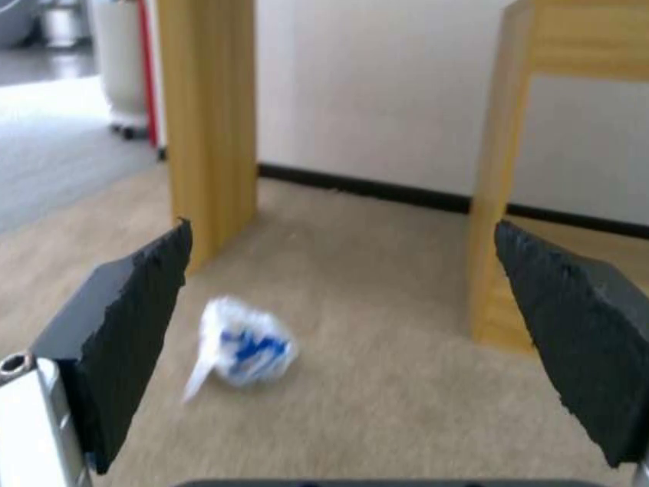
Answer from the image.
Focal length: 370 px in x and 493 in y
Ranking the spot at 156,126 and the spot at 218,251 by distance from the camera, which comes out farther?
Answer:
The spot at 156,126
Roughly how far is the spot at 156,126 from the spot at 90,75 in the actual scene? A rough figure will do. Don't use digits.
Answer:
Two hundred forty-five centimetres
please estimate depth for the spot at 122,65
A rough figure will do. Don't use digits.
Answer:
One hundred sixty-six centimetres
Tell me which of the spot at 449,338 and the spot at 139,192 sits nearer to the lens.
Answer:
The spot at 449,338
How far from the camera would you say the spot at 90,75 is? A rough figure will do. Don't use digits.
Answer:
Three hundred forty-three centimetres
